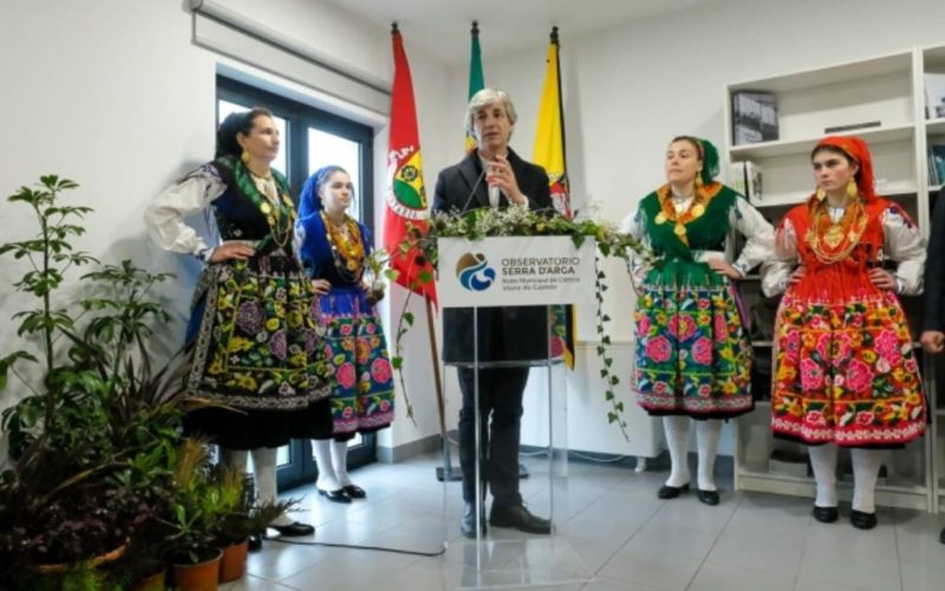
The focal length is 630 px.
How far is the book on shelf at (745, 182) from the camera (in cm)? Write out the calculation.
Opposite edges: (750, 161), (751, 202)
Real span ~ 19.1 cm
Apparent span = sqrt((751 - 750)**2 + (202 - 161)**2) = 41 px
Depth = focal length * real span / apparent span = 630 * 19.1 / 41 = 293.5 cm
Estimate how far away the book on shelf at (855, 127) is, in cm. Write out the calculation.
Opposite edges: (823, 131), (881, 123)
Real span ~ 26.7 cm
Apparent span = sqrt((881 - 823)**2 + (131 - 123)**2) = 59 px
Depth = focal length * real span / apparent span = 630 * 26.7 / 59 = 285.1 cm
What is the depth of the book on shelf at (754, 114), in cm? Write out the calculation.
Opposite edges: (752, 89), (752, 144)
Real span ~ 26.0 cm
Apparent span = 144 - 89 = 55 px
Depth = focal length * real span / apparent span = 630 * 26.0 / 55 = 297.8 cm
